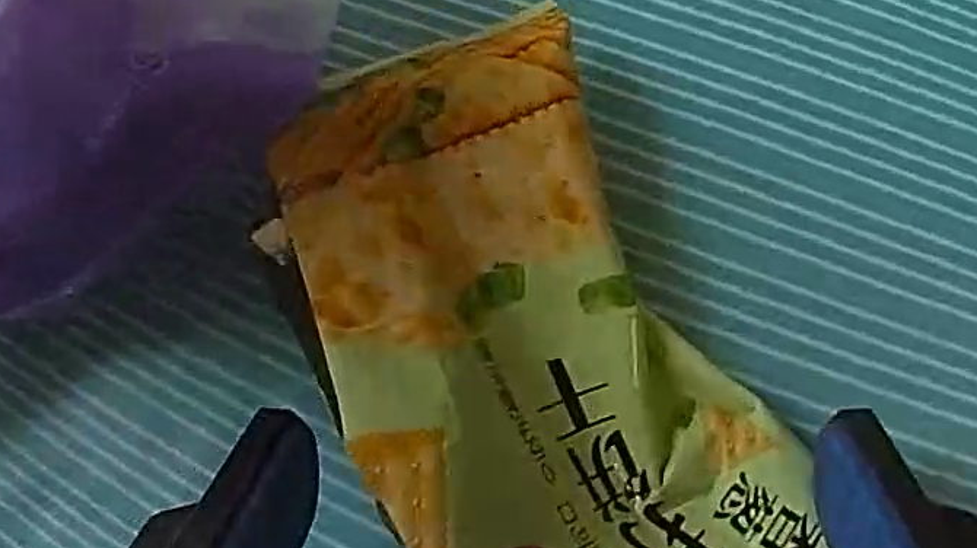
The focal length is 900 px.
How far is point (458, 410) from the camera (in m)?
0.121
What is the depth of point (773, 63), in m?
0.158
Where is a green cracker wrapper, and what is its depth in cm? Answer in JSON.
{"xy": [549, 413], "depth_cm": 12.3}
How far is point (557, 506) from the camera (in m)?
0.119
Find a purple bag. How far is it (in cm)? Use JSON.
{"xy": [82, 136], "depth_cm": 11.8}
